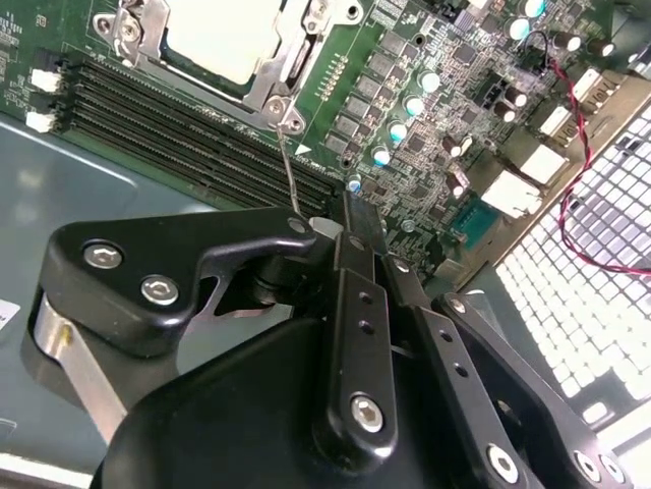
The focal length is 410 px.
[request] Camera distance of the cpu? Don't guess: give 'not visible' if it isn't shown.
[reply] 17.1 cm
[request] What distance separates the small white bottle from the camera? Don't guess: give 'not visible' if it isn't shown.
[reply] not visible
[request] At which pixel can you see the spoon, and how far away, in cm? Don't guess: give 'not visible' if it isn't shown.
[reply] not visible
